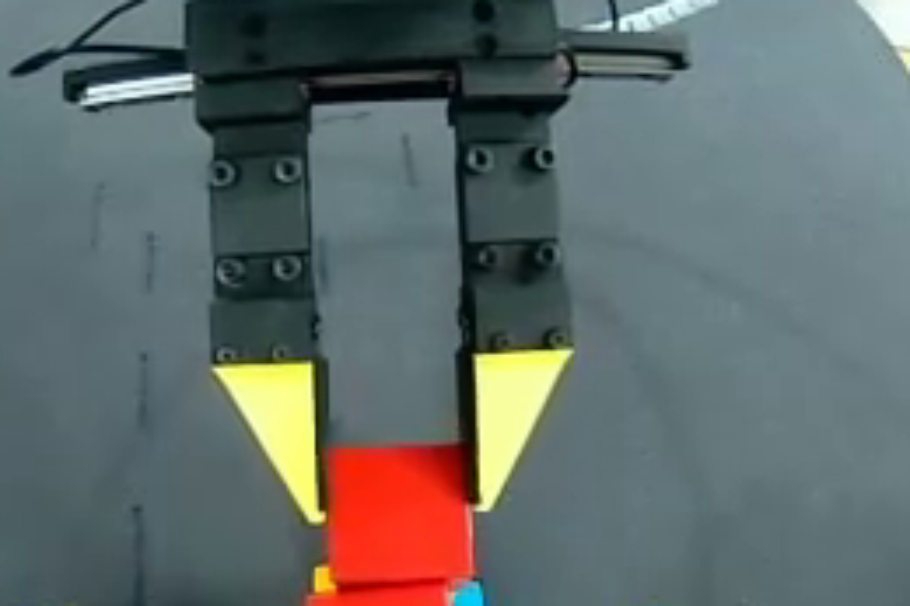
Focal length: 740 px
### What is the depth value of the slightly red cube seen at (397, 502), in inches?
about 6.4 inches

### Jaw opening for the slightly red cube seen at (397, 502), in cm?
about 3.1 centimeters

